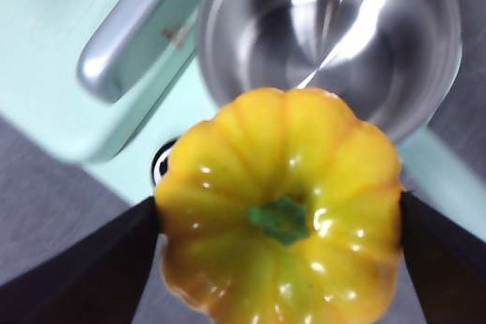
Prompt: If I want the fingers aimed exactly at the steamer @ (331, 15), how do I shift them without going forward?
a: left 4.1 cm, up 2.0 cm
b: right 4.1 cm, up 2.0 cm
c: right 4.1 cm, down 2.0 cm
d: left 4.1 cm, down 2.0 cm
Response: b

Prompt: If I want the fingers aimed exactly at the pumpkin @ (279, 208), how do I shift them without going forward?
Response: left 0.0 cm, up 1.0 cm

Prompt: Question for the scene: gripper goes 17 cm ahead in its facing direction — is the steamer @ (331, 15) still beyond it?
a: No
b: Yes
Response: b

Prompt: How far off is the pumpkin @ (279, 208) from whoever took this picture?
a: 18.9 cm
b: 10.6 cm
c: 5.9 cm
Response: b

